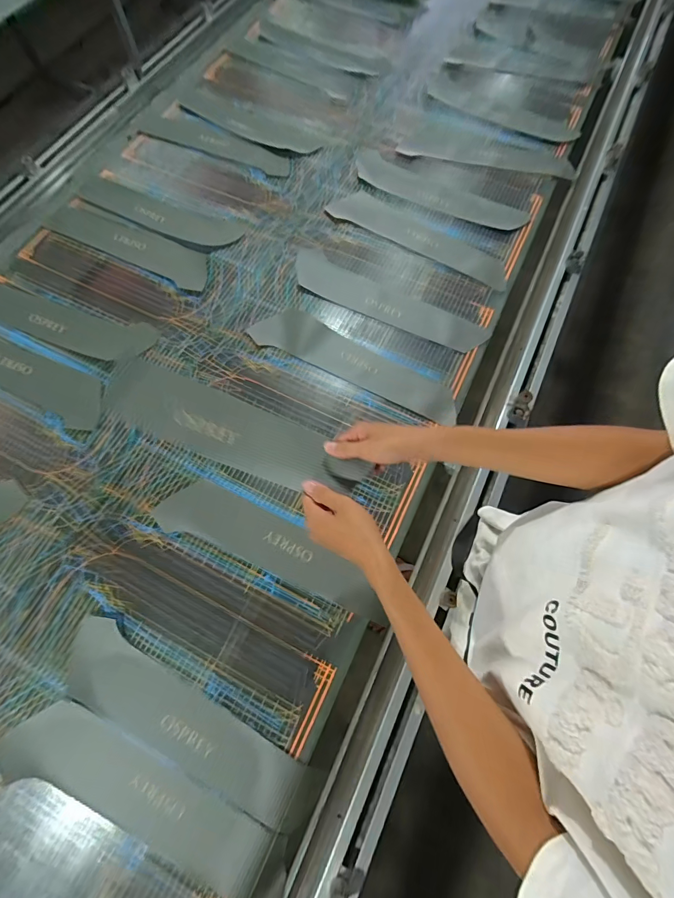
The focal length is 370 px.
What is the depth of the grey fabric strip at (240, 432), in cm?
50.3
